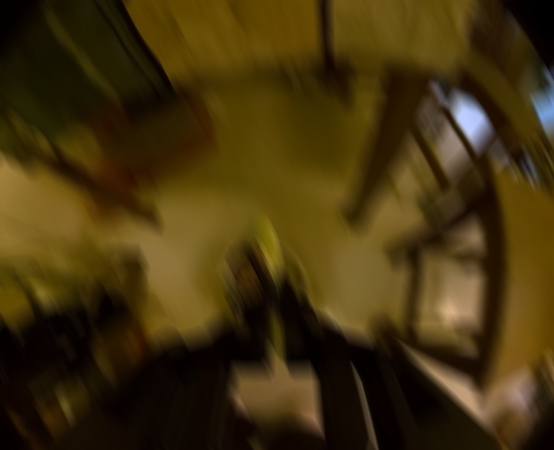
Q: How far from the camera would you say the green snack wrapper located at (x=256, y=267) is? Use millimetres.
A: 127
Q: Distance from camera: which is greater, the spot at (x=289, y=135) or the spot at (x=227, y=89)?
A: spot at (x=227, y=89)
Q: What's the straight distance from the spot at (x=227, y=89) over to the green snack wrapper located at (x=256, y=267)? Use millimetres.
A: 1010
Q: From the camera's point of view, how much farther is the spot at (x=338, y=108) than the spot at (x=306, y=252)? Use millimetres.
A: 129
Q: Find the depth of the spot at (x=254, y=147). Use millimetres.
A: 697
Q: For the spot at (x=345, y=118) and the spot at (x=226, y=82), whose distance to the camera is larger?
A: spot at (x=226, y=82)
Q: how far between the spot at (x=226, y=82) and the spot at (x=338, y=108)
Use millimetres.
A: 520
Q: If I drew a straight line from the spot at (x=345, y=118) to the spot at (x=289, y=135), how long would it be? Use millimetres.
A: 229
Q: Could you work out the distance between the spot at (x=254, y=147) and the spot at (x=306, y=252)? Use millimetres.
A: 397
